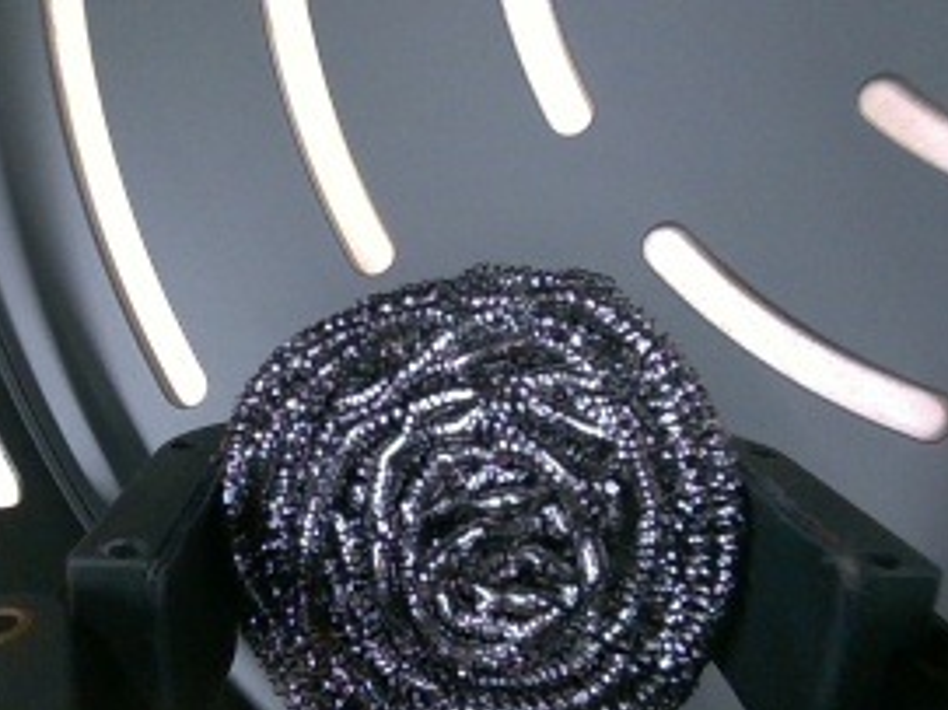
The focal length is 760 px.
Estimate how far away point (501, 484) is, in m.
0.063
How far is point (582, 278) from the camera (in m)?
0.068
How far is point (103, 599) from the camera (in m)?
0.065
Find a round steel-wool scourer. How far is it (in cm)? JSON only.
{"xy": [484, 466], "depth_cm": 6.3}
